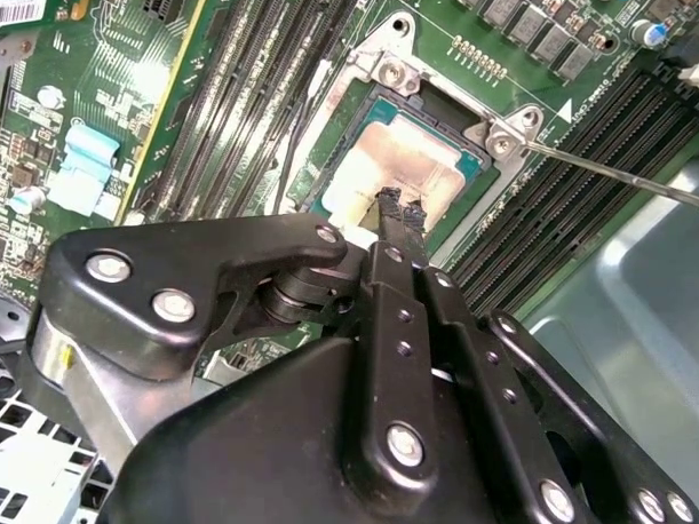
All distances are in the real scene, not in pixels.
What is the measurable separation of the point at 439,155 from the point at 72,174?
137 mm

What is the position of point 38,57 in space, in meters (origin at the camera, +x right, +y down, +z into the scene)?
(-0.105, -0.069, 0.152)

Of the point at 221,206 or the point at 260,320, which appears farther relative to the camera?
the point at 221,206

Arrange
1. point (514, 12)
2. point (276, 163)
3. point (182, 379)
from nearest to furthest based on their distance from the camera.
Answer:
1. point (182, 379)
2. point (514, 12)
3. point (276, 163)

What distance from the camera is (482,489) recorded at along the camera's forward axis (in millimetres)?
71

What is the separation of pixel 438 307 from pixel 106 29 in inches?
5.45

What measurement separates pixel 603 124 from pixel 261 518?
0.163 m

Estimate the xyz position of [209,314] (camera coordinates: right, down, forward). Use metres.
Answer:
(-0.022, 0.008, 0.073)

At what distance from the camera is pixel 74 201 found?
0.172m

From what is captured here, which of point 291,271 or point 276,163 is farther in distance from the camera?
point 276,163

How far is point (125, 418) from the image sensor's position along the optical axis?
0.062 meters

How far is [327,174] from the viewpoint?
0.552 feet

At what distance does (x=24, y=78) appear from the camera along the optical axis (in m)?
0.156

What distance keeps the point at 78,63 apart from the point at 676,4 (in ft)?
0.642

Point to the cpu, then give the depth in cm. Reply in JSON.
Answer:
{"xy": [407, 157], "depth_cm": 16.0}

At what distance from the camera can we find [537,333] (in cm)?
20.2

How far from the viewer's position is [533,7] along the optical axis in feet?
0.444

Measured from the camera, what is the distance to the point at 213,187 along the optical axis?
173 mm
